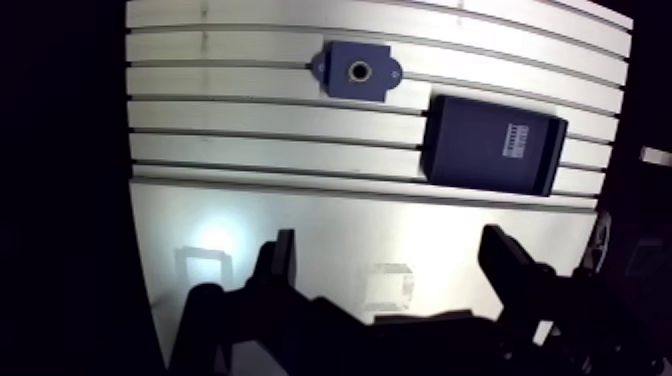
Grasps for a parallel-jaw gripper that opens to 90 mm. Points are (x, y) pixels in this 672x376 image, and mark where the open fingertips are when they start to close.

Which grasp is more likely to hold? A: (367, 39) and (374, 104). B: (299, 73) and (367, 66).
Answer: A

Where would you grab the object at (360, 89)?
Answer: [[355, 104], [359, 37]]

